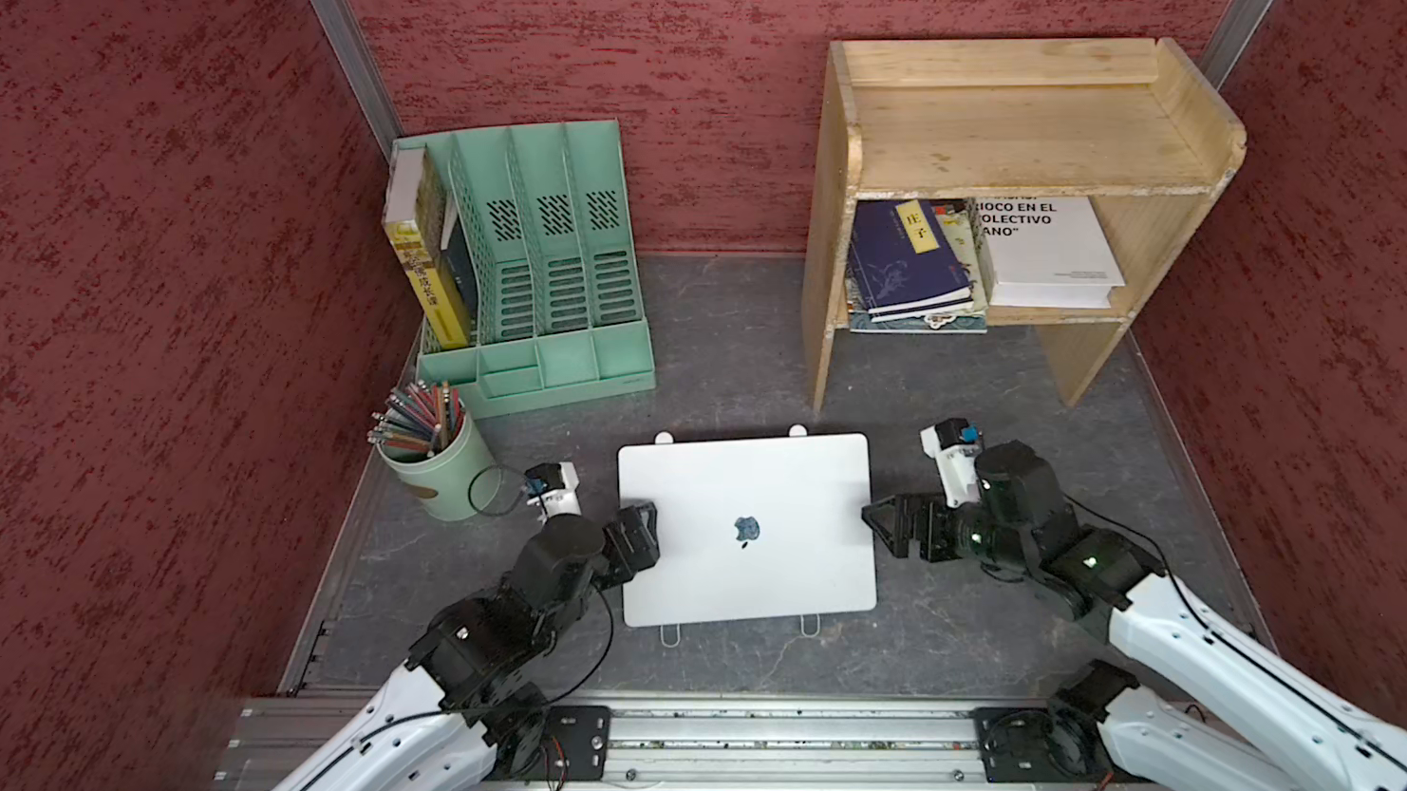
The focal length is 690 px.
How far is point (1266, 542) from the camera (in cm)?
88.9
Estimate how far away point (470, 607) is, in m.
0.588
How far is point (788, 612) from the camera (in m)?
0.825
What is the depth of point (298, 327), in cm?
88.4
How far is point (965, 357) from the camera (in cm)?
110.4
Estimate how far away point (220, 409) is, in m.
0.737
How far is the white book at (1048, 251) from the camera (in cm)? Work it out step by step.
Opposite edges: (981, 251), (1115, 251)
Physical size ≈ 17.2 cm
Apparent size = 1115 − 981 = 134 px
Distance from the camera = focal length × physical size ÷ apparent size = 690 × 17.2 ÷ 134 = 88.6 cm
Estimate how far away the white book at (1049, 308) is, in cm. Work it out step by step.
Opposite edges: (990, 308), (1108, 308)
Physical size ≈ 14.9 cm
Apparent size = 1108 − 990 = 118 px
Distance from the camera = focal length × physical size ÷ apparent size = 690 × 14.9 ÷ 118 = 87.1 cm
